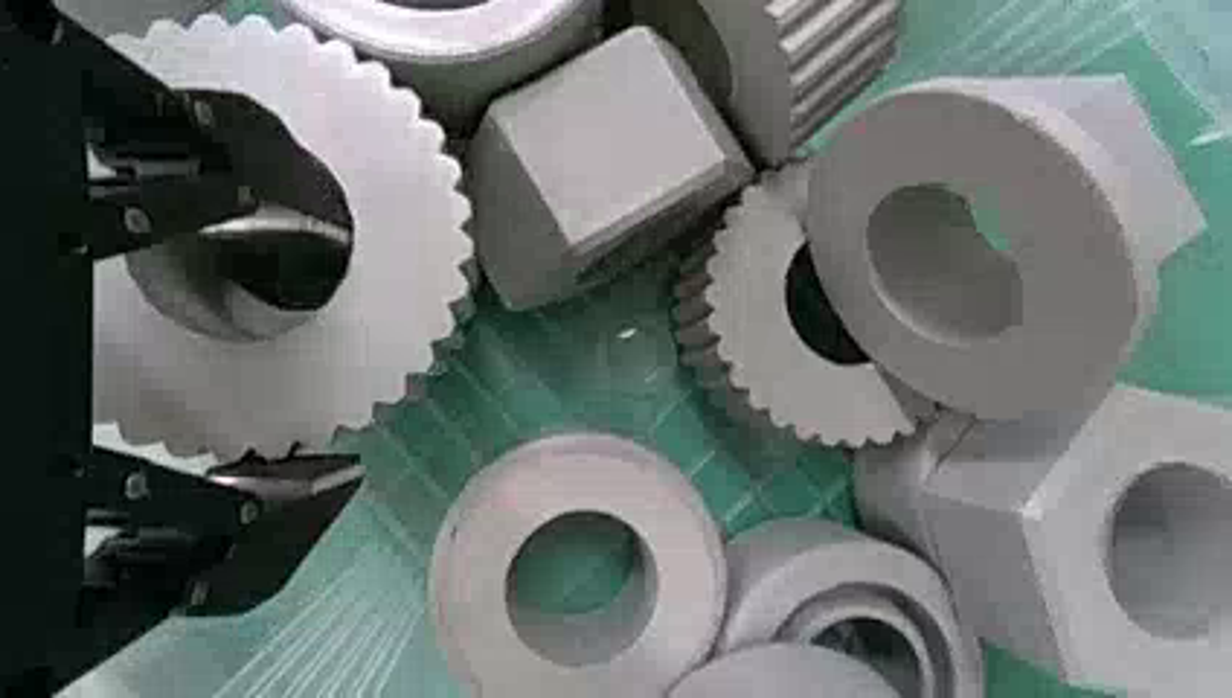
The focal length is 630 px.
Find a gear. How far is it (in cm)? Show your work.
Pixel: (826, 399)
Opposite edges: (725, 227), (841, 444)
Span in pixels = √((841 - 725)² + (444 - 227)²) = 246 px
Actual span ≈ 8.6 cm
Depth = focal length × actual span / span in pixels = 630 × 8.6 / 246 = 22.0 cm
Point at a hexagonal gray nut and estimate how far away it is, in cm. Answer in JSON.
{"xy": [605, 158], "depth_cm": 17.5}
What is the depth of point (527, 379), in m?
0.26
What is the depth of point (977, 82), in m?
0.15
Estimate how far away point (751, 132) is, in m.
0.21
